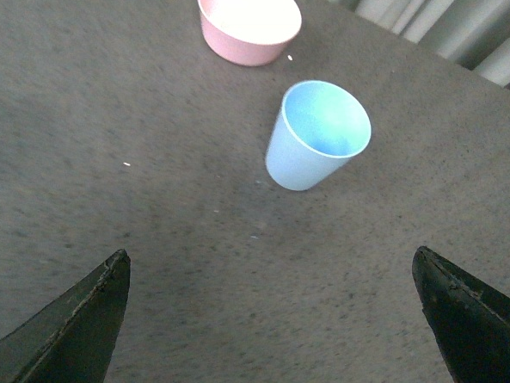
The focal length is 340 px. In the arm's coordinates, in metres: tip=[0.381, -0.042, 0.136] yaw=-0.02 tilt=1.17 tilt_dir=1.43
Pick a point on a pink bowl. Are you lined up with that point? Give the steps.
Pink bowl: at (250, 16)
Going straight down, the gripper lands at: (178, 355)
Gap right in the picture ≈ 0.038 m
Gap up in the picture ≈ 0.392 m
Picture right, in the arm's axes = (cos(yaw), sin(yaw)) = (cos(-0.02), sin(-0.02)) = (1.000, -0.020)
Picture up, in the arm's axes = (-sin(yaw), cos(yaw)) = (0.020, 1.000)
Move = gap right × picture right + gap up × picture up = 0.038 × (1.000, -0.020) + 0.392 × (0.020, 1.000) = (0.046, 0.391) m
Goal = tip + move = (0.381, -0.042) + (0.046, 0.391) = (0.427, 0.349) m
Length of the move = √(0.046² + 0.391²) = 0.394 m
Lined up (within 0.02 m)? 0.394 ≥ 0.02, so no
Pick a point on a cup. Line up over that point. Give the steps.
Cup: at (322, 128)
Going straight down, the gripper lands at: (178, 355)
Gap right in the picture ≈ 0.102 m
Gap up in the picture ≈ 0.187 m
Picture right, in the arm's axes = (cos(yaw), sin(yaw)) = (cos(-0.02), sin(-0.02)) = (1.000, -0.020)
Picture up, in the arm's axes = (-sin(yaw), cos(yaw)) = (0.020, 1.000)
Move = gap right × picture right + gap up × picture up = 0.102 × (1.000, -0.020) + 0.187 × (0.020, 1.000) = (0.106, 0.185) m
Goal = tip + move = (0.381, -0.042) + (0.106, 0.185) = (0.487, 0.143) m
Length of the move = √(0.106² + 0.185²) = 0.213 m
Lined up already (within 0.02 m)? 0.213 ≥ 0.02, so no
